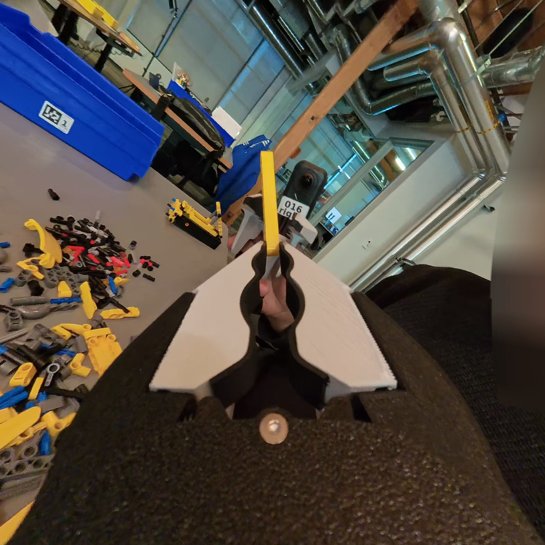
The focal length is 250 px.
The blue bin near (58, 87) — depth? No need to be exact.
Estimated at 0.40m.
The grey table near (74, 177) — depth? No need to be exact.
Estimated at 0.40m.
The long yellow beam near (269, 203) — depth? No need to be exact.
Estimated at 0.15m.
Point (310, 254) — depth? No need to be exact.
Estimated at 4.86m.
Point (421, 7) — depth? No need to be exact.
Estimated at 2.02m.
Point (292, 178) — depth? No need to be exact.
Estimated at 0.32m.
